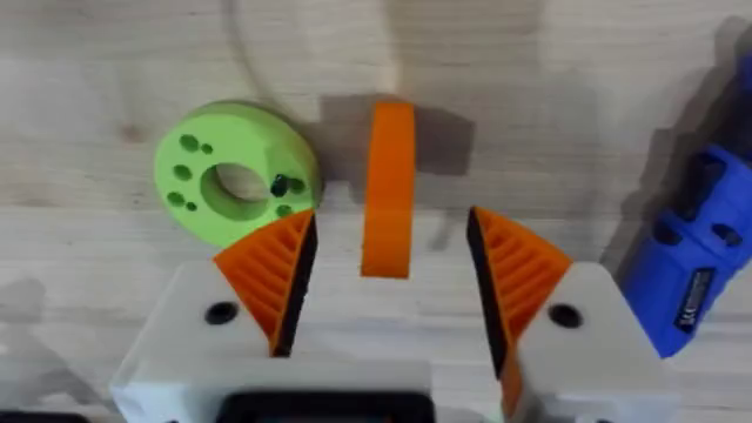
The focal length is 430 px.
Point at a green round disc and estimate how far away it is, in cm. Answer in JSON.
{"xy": [228, 134], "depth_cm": 21.3}
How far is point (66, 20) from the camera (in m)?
0.21
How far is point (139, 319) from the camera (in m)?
0.33
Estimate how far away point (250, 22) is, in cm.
20.2
